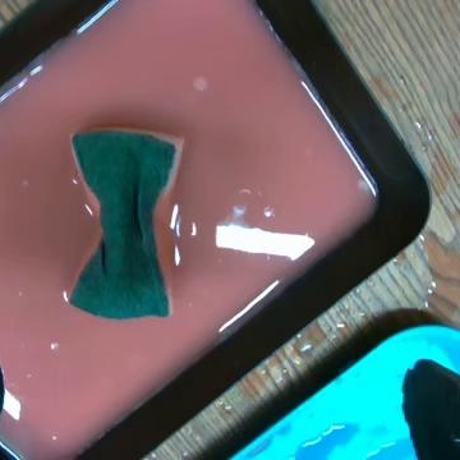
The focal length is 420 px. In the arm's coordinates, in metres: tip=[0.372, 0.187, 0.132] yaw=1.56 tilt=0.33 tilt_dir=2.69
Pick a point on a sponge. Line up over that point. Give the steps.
Sponge: pixel (124, 159)
Where the gripper would land: (166, 255)
Gap right in the picture ≈ -0.021 m
Gap up in the picture ≈ 0.051 m
Picture right, in the arm's axes = (cos(yaw), sin(yaw)) = (cos(1.56), sin(1.56)) = (0.011, 1.000)
Picture up, in the arm's axes = (-sin(yaw), cos(yaw)) = (-1.000, 0.011)
Move = gap right × picture right + gap up × picture up = -0.021 × (0.011, 1.000) + 0.051 × (-1.000, 0.011) = (-0.051, -0.020) m
Goal = tip + move = (0.372, 0.187) + (-0.051, -0.020) = (0.321, 0.167) m
Length of the move = √((-0.051)² + (-0.020)²) = 0.055 m
Lined up already (within 0.02 m)? 0.055 ≥ 0.02, so no
